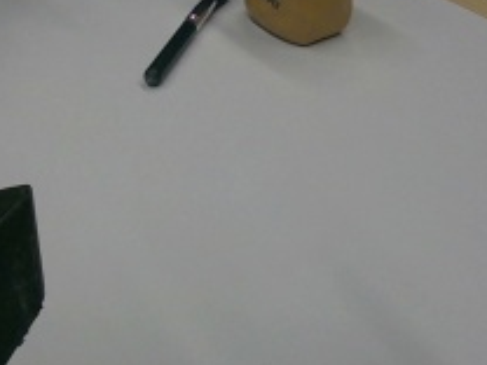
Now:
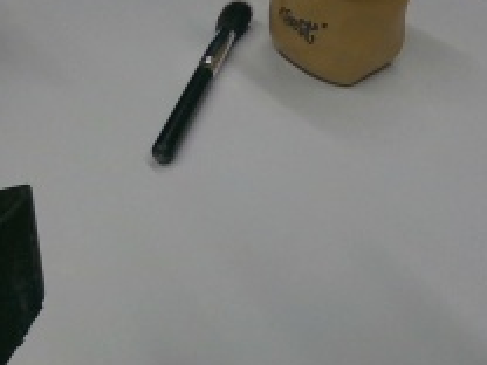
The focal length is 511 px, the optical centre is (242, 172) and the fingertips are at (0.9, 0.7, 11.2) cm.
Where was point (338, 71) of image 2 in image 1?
[297, 32]
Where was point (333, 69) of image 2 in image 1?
[294, 29]
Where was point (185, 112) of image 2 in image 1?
[172, 50]
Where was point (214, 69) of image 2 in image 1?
[197, 24]
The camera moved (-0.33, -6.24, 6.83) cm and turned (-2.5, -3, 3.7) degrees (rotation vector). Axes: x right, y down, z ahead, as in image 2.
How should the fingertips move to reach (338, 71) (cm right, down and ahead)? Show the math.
Same point in image 1: (297, 32)
Lens distortion: small
Corrected for the turn = (297, 32) rotated by (2.5, 3, -3.7) degrees = (315, 2)
Disparity in y = 2 - 71 = -69 px
Pixels from centre = 2 - 172 = -170 px
Depth = (focal length * move down - pixels from centre * move ahead) / disparity = (511 * (-6.24) - (-170) * 6.83) / (-69) = (-3188.64 - (-1161.1)) / (-69) = -2027.54 / (-69) = 29.4 cm
Right of the camera = (x - centre x) * depth / focal length = (338 - 242) * 29.4 / 511 = 5.5 cm
Down from the camera = (y - centre y) * depth / focal length = (71 - 172) * 29.4 / 511 = -5.8 cm
Offset = (right, down, depth) - fingertips = (5.5, -5.8, 29.4) - (0.9, 0.7, 11.2) = (4.6, -6.5, 18.2) cm
Between the fingers? no
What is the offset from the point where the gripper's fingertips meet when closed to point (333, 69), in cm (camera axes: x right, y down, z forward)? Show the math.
Same point in image 1: (294, 29)
Lens distortion: small
Corrected for the turn = (294, 29) rotated by (2.5, 3, -3.7) degrees = (312, 0)
Disparity in y = 0 - 69 = -69 px
Pixels from centre = 0 - 172 = -172 px
Depth = (focal length * move down - pixels from centre * move ahead) / disparity = (511 * (-6.24) - (-172) * 6.83) / (-69) = (-3188.64 - (-1174.76)) / (-69) = -2013.88 / (-69) = 29.2 cm
Right of the camera = (x - centre x) * depth / focal length = (333 - 242) * 29.2 / 511 = 5.2 cm
Down from the camera = (y - centre y) * depth / focal length = (69 - 172) * 29.2 / 511 = -5.9 cm
Offset = (right, down, depth) - fingertips = (5.2, -5.9, 29.2) - (0.9, 0.7, 11.2) = (4.3, -6.6, 18.0) cm
Between the fingers? no
